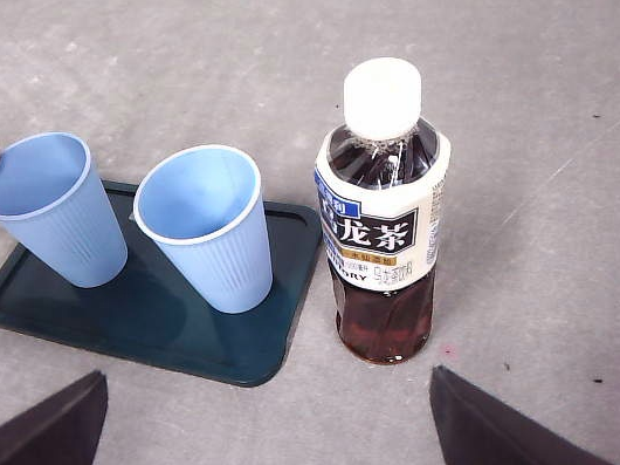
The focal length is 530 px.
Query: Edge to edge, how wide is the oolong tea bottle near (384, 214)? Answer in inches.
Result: About 2.2 inches
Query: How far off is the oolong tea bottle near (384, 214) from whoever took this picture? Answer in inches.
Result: About 9.1 inches
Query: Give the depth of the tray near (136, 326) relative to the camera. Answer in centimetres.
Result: About 41.0 centimetres
